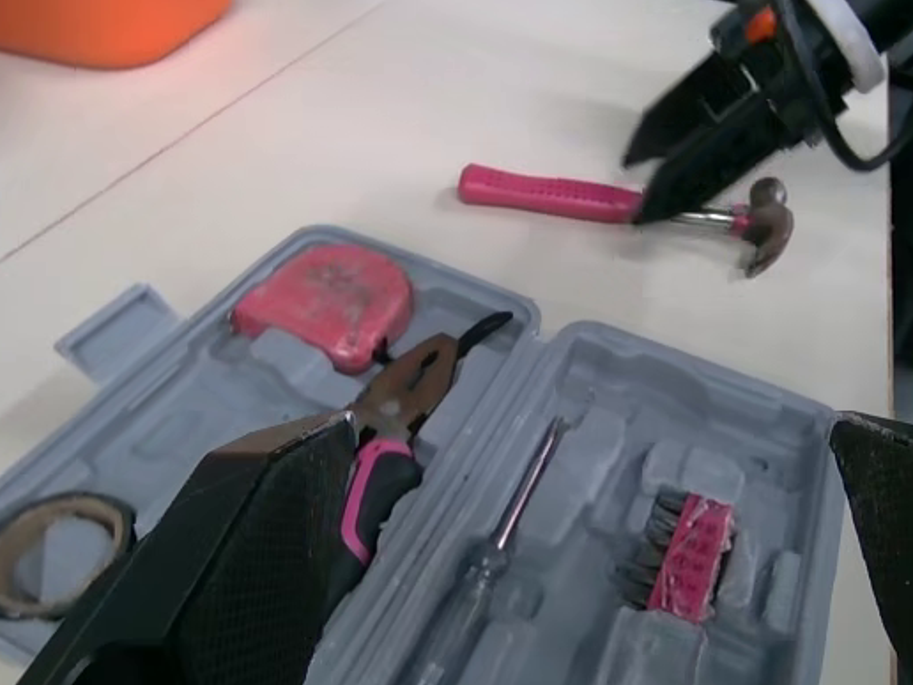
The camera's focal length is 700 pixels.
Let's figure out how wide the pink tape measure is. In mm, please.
I'd say 62mm.
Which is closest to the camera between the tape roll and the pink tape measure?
Going with the tape roll.
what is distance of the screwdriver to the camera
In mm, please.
The camera is 219mm from the screwdriver.
